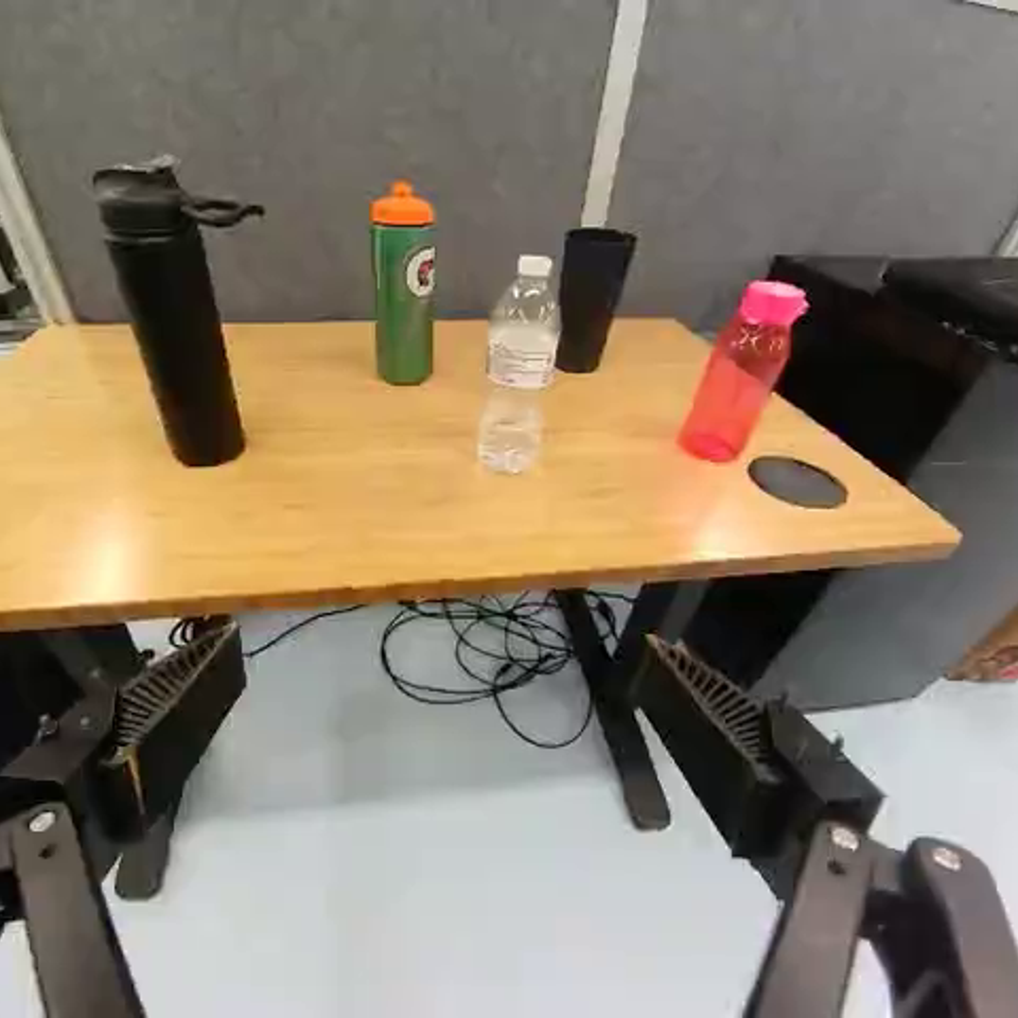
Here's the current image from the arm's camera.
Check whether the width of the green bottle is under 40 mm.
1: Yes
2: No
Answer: 2
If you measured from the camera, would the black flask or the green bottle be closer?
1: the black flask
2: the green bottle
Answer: 1
